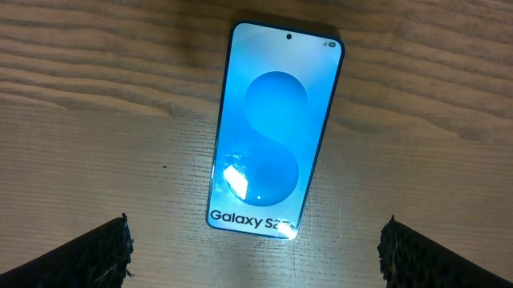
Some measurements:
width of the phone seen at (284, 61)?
About 7.4 centimeters
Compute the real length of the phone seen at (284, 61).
About 15.4 centimeters
